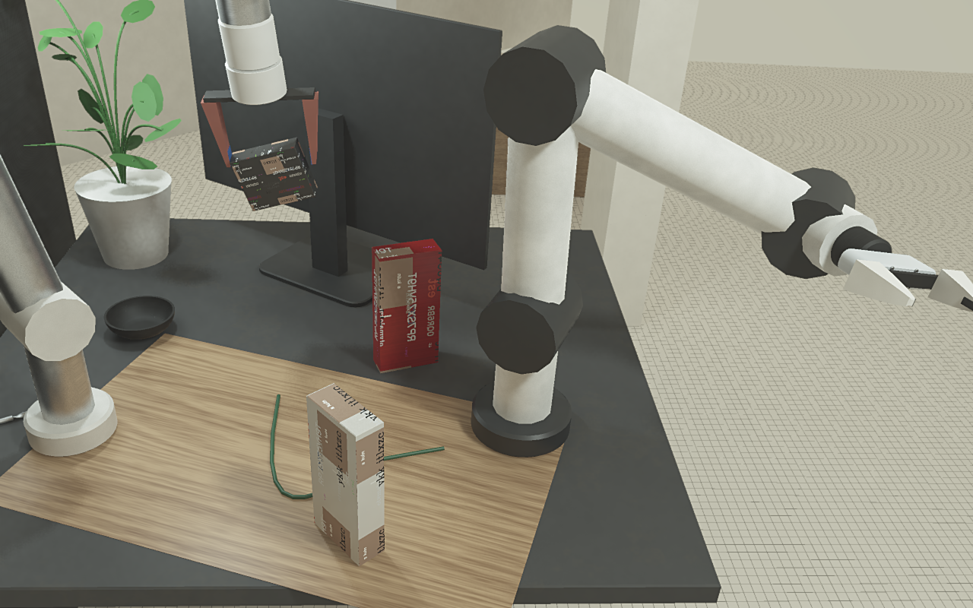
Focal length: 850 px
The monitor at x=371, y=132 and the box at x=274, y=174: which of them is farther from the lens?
monitor
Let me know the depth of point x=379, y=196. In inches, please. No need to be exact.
52
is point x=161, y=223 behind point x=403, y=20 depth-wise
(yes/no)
yes
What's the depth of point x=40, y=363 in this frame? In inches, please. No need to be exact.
38
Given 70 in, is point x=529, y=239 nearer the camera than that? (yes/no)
yes
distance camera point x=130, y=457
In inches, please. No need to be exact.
40
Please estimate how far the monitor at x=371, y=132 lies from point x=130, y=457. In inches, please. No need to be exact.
22
